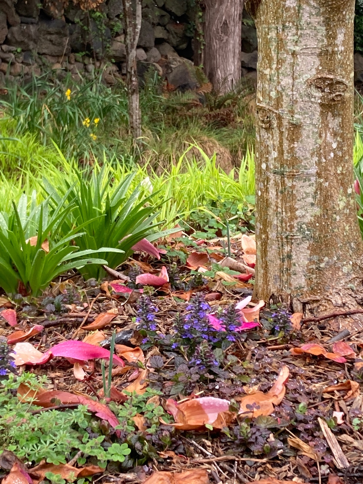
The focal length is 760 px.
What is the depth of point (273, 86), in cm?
115.3
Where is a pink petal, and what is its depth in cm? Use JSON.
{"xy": [82, 352], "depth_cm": 113.6}
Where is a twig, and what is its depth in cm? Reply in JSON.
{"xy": [226, 458], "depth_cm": 95.7}
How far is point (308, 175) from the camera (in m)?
1.170
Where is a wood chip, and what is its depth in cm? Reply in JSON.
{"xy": [334, 445], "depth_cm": 96.3}
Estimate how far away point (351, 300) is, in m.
1.224
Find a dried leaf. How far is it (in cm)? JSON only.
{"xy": [66, 400], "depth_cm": 102.8}
